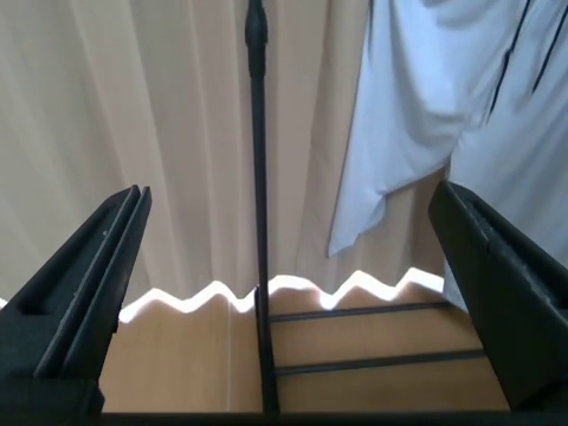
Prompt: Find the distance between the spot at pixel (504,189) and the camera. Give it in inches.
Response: Roughly 29.0 in.

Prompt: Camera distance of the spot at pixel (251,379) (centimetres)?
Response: Depth: 102.2 cm.

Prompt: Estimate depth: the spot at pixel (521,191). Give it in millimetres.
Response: About 726 mm from the camera.

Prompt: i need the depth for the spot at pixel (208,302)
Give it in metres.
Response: Approximately 1.214 m.

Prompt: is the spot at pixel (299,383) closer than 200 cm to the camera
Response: yes

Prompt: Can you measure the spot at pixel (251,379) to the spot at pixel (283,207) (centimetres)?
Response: roughly 46.6 cm

